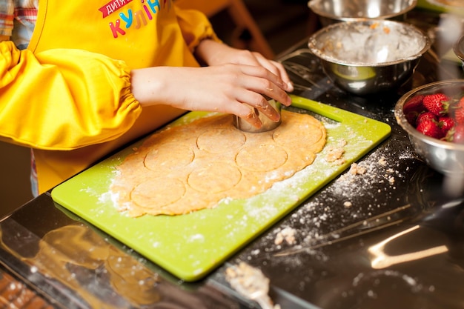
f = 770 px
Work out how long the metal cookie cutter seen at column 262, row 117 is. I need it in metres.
around 0.061m
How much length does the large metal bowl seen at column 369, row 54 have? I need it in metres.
around 0.168m
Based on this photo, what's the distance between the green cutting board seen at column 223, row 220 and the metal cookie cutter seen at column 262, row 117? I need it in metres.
around 0.191m
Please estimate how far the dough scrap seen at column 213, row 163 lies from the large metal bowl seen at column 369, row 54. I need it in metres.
around 0.347m
